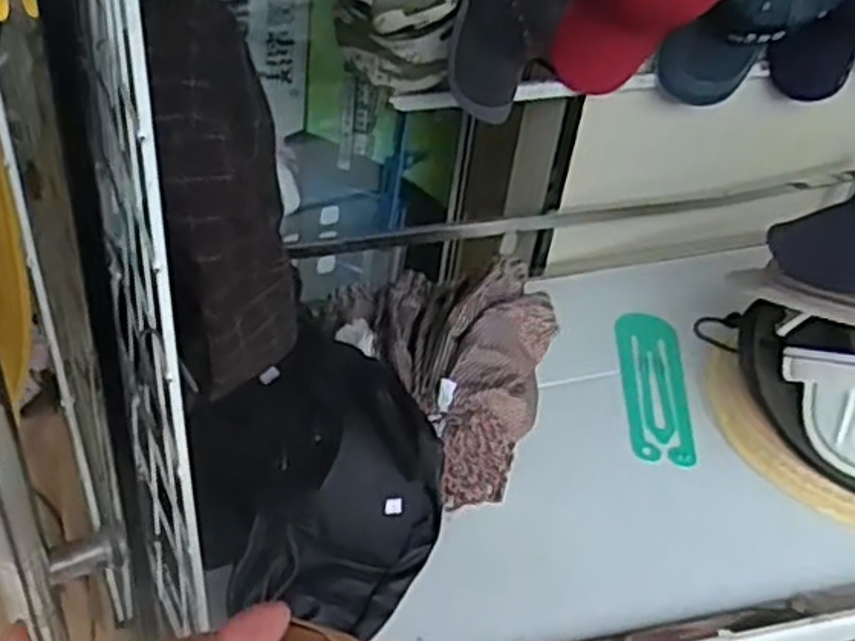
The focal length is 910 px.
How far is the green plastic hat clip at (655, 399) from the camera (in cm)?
113.8
